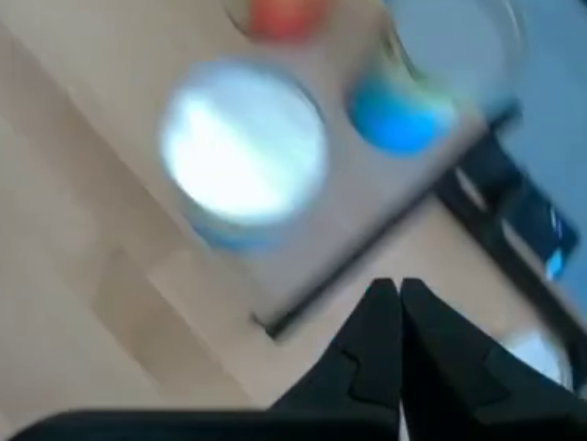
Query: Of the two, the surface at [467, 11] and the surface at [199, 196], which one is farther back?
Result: the surface at [467, 11]
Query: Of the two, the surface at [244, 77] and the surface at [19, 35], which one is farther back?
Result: the surface at [19, 35]
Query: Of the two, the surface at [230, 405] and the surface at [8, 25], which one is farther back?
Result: the surface at [230, 405]
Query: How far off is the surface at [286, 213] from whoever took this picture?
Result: 7.9 inches
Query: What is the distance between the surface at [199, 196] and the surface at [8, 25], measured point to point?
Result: 7.4 inches
